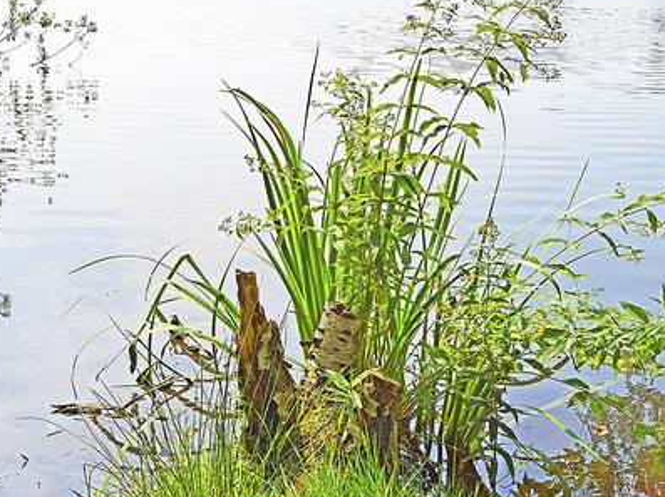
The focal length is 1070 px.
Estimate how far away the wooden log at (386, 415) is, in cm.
328.7
